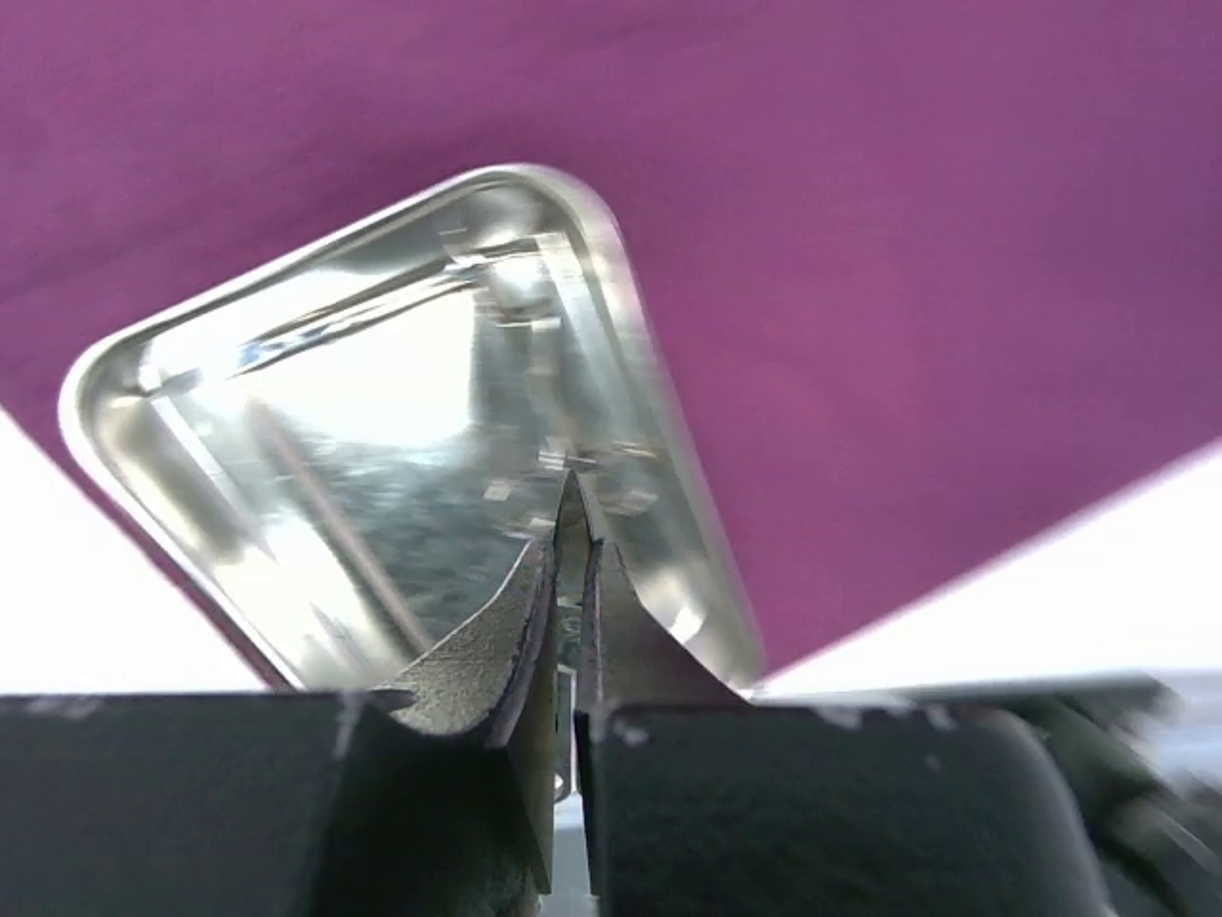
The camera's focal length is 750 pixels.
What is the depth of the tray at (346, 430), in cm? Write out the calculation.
Physical size ≈ 18.4 cm
Edges: (189, 573), (672, 405)
Apparent size = √((672 − 189)² + (573 − 405)²) = 511 px
Depth = focal length × physical size ÷ apparent size = 750 × 18.4 ÷ 511 = 27.0 cm
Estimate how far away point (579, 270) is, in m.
0.261
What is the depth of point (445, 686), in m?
0.078
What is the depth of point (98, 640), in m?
0.279
